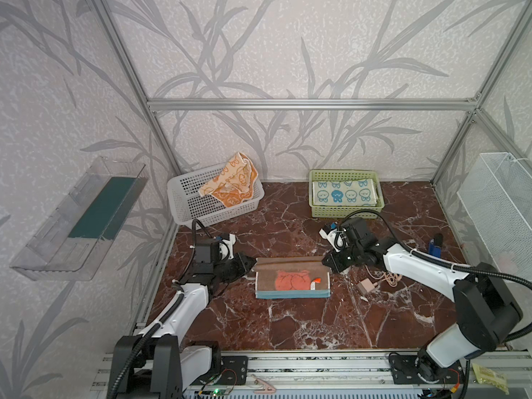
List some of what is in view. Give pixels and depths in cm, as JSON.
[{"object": "white wire mesh basket", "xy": [515, 235], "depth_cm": 80.7}, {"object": "yellow paper tag", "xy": [484, 376], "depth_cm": 73.5}]
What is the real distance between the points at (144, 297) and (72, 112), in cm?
62.9
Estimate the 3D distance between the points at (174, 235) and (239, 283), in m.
0.357
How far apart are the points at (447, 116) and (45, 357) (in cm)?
142.5
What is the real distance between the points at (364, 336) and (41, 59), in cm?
109.6
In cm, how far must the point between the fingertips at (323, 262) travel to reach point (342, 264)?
10.8
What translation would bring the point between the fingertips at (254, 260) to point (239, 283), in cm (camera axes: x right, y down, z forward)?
-6.2, 9.2, 5.1
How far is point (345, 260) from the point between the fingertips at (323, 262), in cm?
12.5
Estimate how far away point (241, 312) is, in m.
0.867
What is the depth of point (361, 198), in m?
1.109
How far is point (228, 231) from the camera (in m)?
1.073
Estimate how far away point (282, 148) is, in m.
1.152
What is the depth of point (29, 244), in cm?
56.2
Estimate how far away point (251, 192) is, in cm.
116.6
